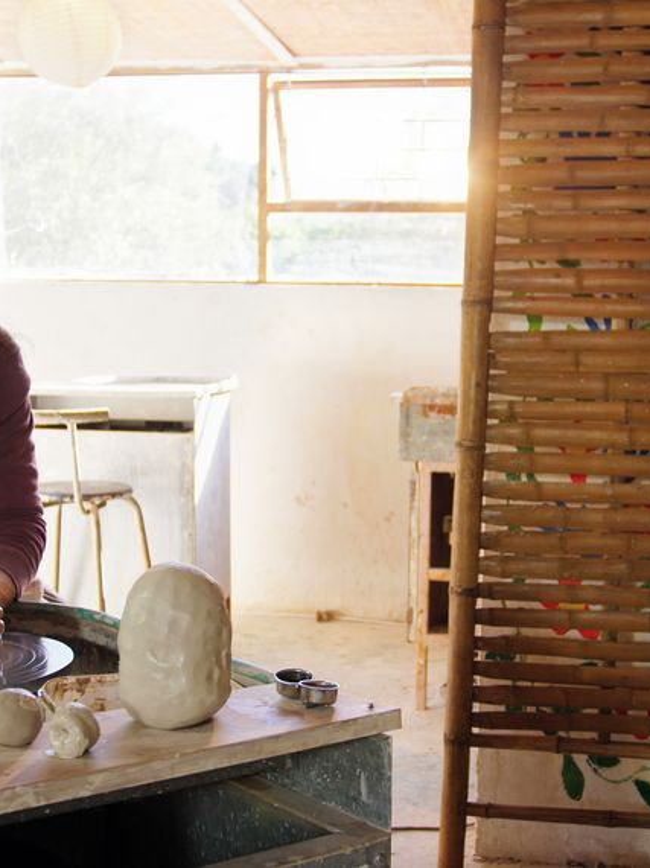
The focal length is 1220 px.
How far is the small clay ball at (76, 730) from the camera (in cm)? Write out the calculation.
Opposite edges: (72, 702), (72, 759)
Physical size ≈ 6.4 cm
Size in the image = 759 - 702 = 57 px
Distance from the camera = focal length * physical size / size in the image = 1220 * 6.4 / 57 = 137.0 cm
